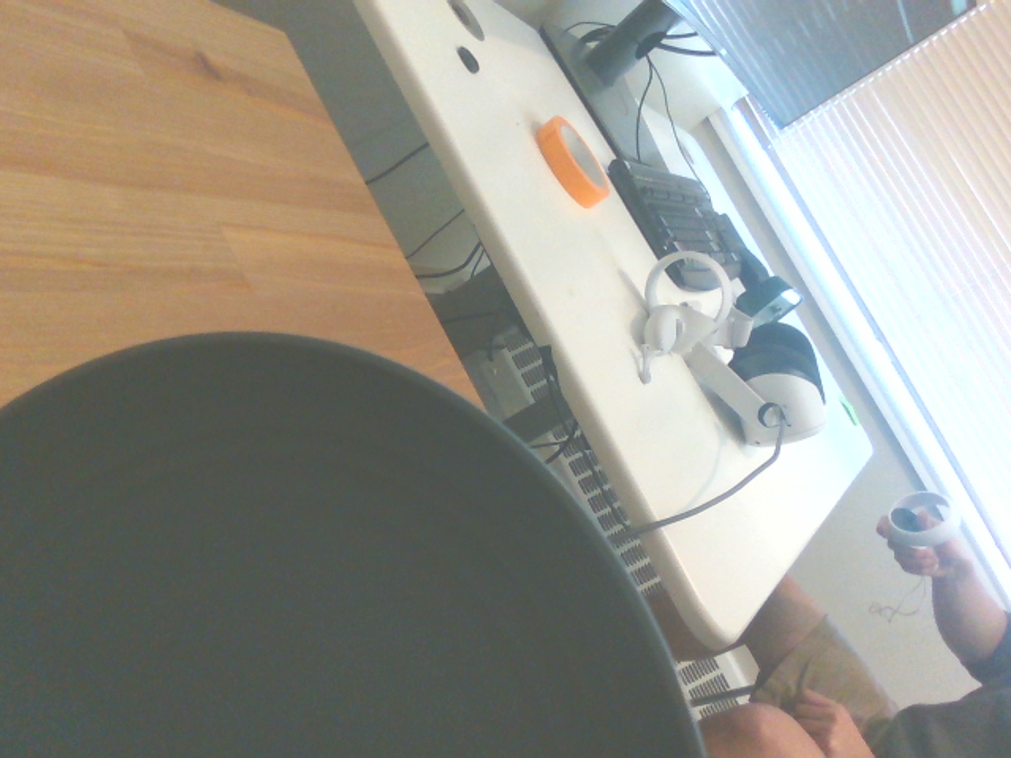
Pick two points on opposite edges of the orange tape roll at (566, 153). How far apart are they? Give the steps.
True size ≈ 10.3 cm
Edges: (546, 124), (598, 201)
Apparent size = √((598 - 546)² + (201 - 124)²) = 93 px
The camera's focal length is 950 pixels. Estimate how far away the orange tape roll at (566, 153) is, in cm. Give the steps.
Depth = focal length × true size / apparent size = 950 × 10.3 / 93 = 105.2 cm
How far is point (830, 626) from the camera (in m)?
1.76
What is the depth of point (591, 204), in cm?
109.0
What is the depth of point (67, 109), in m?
0.46
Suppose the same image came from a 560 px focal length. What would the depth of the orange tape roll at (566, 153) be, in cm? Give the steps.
Depth = focal length × true size / apparent size = 560 × 10.3 / 93 = 62.0 cm
